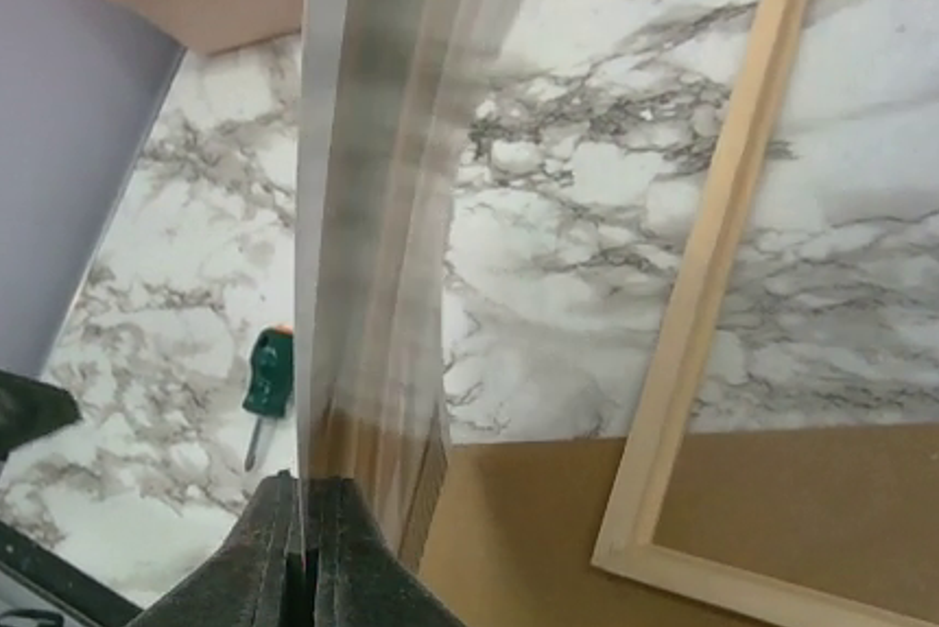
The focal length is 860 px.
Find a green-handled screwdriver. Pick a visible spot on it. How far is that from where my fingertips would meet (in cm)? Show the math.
Where the fingertips would meet: pixel (315, 500), depth ≈ 14.9 cm
Green-handled screwdriver: pixel (267, 383), depth ≈ 57.0 cm
Forward = object depth - fingertip depth = 57.0 - 14.9 = 42.1 cm
Right of the fingertips ≈ -4.9 cm
Down from the fingertips ≈ -2.2 cm
Total distance = sqrt(forward^2 + right^2 + down^2) = sqrt(42.1^2 + (-4.9)^2 + (-2.2)^2) = 42.4 cm
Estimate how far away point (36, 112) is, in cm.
76.2
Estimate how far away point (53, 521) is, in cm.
68.7
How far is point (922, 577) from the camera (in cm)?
35.6
